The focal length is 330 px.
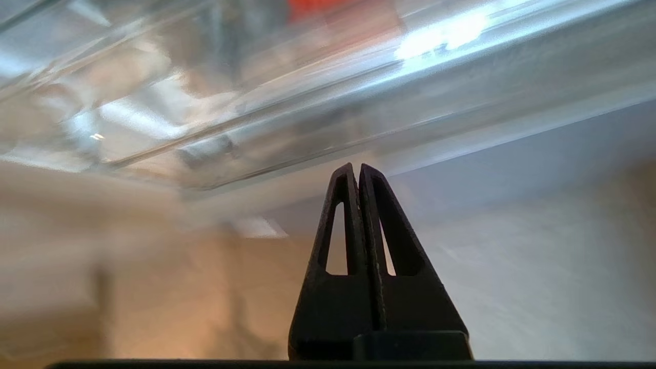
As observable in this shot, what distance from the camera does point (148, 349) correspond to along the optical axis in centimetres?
122.6

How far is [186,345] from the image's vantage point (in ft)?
3.88

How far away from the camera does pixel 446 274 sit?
953 millimetres

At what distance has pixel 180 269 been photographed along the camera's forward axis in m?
1.25

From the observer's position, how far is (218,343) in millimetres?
1151

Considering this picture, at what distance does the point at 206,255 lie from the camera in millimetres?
1215
